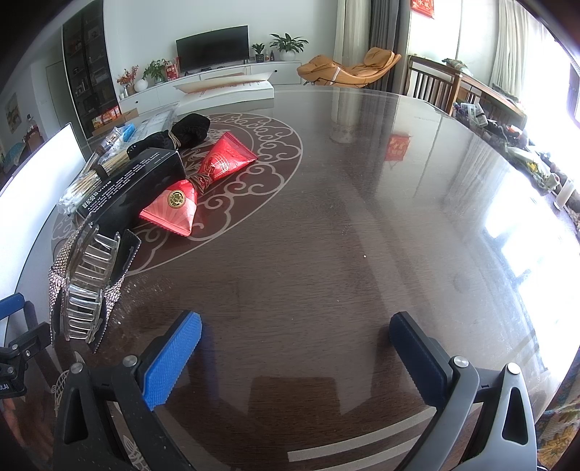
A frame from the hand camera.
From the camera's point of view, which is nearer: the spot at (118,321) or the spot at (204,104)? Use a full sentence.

Checking the spot at (118,321) against the spot at (204,104), the one with less depth is the spot at (118,321).

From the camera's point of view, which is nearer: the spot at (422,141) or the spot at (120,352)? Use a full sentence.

Checking the spot at (422,141) against the spot at (120,352), the one with less depth is the spot at (120,352).

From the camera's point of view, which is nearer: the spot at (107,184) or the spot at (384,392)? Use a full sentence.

Checking the spot at (107,184) against the spot at (384,392), the one with less depth is the spot at (384,392).

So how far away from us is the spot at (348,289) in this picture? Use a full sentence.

The distance between the camera and the spot at (348,289) comes out to 128 mm.

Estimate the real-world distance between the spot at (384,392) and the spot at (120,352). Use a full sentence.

Measured in 3D, the distance from the spot at (384,392) to the spot at (120,352) is 155 mm.

